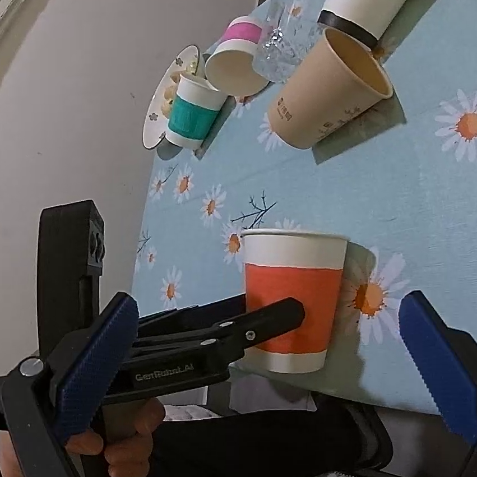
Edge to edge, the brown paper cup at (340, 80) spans 5.7 cm.
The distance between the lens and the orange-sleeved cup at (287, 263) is 21.0 cm.
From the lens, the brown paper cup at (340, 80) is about 22.1 cm away.
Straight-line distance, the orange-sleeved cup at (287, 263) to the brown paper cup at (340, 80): 12.7 cm.
